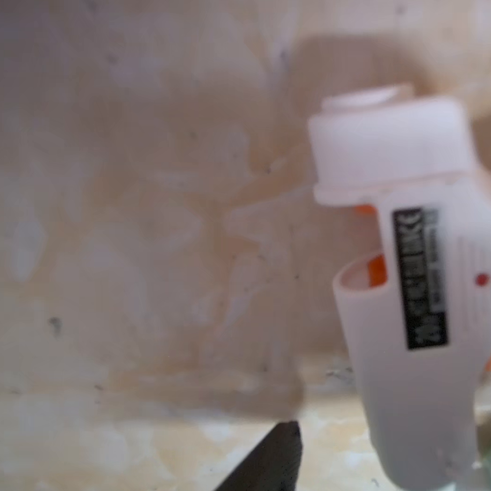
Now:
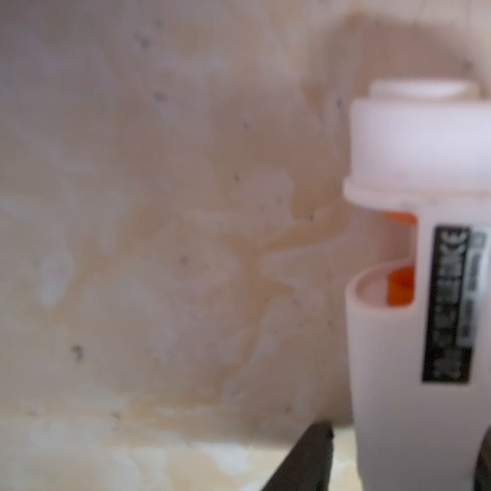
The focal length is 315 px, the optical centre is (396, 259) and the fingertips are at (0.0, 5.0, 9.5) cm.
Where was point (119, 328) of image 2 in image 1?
[94, 296]
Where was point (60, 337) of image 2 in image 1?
[37, 309]
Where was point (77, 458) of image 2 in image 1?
[64, 435]
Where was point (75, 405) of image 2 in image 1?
[57, 380]
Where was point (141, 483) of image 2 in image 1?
[130, 457]
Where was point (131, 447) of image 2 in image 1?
[117, 420]
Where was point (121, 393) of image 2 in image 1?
[101, 364]
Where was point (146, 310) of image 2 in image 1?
[118, 276]
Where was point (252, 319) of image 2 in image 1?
[221, 278]
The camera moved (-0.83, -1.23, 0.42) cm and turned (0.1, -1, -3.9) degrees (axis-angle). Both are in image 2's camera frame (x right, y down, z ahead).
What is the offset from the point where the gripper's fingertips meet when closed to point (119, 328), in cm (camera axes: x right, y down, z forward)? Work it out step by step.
Match in image 1: (94, 296)
Lens distortion: small
Without the rotation = (94, 296) rotated by (-0.1, 1, 3.9) degrees = (103, 276)
Disparity in y = 276 − 328 = -52 px
Pixels from centre = 276 − 259 = 17 px
Depth = (focal length × move down − pixels from centre × move ahead) / disparity = (315 × (-1.23) − 17 × 0.42) / (-52) = (-387.45 − 7.14) / (-52) = -394.59 / (-52) = 7.6 cm
Right of the camera = (x − centre x) × depth / focal length = (119 − 396) × 7.6 / 315 = -6.7 cm
Down from the camera = (y − centre y) × depth / focal length = (328 − 259) × 7.6 / 315 = 1.7 cm
From the fingertips = (right, down, depth) − fingertips = (-6.7, 1.7, 7.6) − (0.0, 5.0, 9.5) = (-6.7, -3.3, -1.9) cm
Between the fingers? no
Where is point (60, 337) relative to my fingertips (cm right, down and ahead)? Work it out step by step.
Match in image 1: (37, 309)
Lens distortion: small
Without the rotation = (37, 309) rotated by (-0.1, 1, 3.9) degrees = (47, 285)
Disparity in y = 285 − 337 = -52 px
Pixels from centre = 285 − 259 = 26 px
Depth = (focal length × move down − pixels from centre × move ahead) / disparity = (315 × (-1.23) − 26 × 0.42) / (-52) = (-387.45 − 10.92) / (-52) = -398.37 / (-52) = 7.7 cm
Right of the camera = (x − centre x) × depth / focal length = (60 − 396) × 7.7 / 315 = -8.2 cm
Down from the camera = (y − centre y) × depth / focal length = (337 − 259) × 7.7 / 315 = 1.9 cm
From the fingertips = (right, down, depth) − fingertips = (-8.2, 1.9, 7.7) − (0.0, 5.0, 9.5) = (-8.2, -3.1, -1.8) cm
Between the fingers? no
